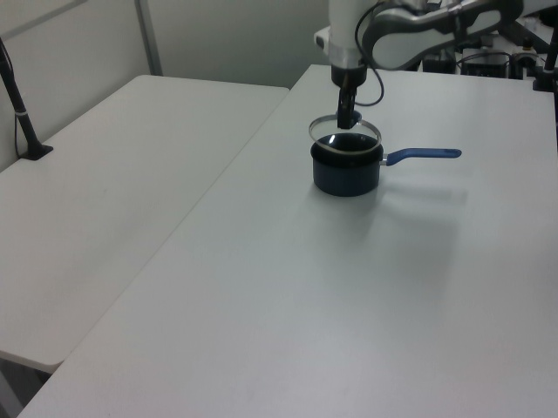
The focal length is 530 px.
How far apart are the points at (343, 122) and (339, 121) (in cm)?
1.0
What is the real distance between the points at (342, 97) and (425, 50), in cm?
24.7
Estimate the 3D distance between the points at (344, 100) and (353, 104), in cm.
3.9
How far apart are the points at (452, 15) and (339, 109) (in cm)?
31.4
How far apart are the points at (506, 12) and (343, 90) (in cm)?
35.5
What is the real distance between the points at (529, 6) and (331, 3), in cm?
33.4
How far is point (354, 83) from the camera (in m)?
1.096
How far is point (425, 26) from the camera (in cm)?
87.9
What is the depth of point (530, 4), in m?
0.852
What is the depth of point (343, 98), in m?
1.118
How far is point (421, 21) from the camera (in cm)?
88.4
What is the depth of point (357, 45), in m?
1.021
